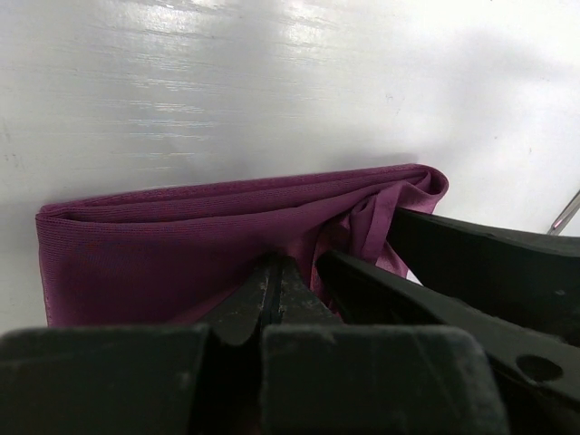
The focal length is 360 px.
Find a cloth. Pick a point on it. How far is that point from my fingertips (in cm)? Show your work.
Where the fingertips would meet: pixel (278, 261), depth ≈ 14.9 cm
Cloth: pixel (158, 256), depth ≈ 11.2 cm
Ahead = object depth − fingertip depth = 11.2 − 14.9 = -3.7 cm
Right of the fingertips ≈ -3.7 cm
Down from the fingertips ≈ -0.6 cm
Straight-line distance = √(ahead² + right² + down²) = √((-3.7)² + (-3.7)² + (-0.6)²) = 5.3 cm
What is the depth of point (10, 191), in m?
0.088
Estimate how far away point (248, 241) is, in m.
0.130
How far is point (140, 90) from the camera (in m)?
0.094
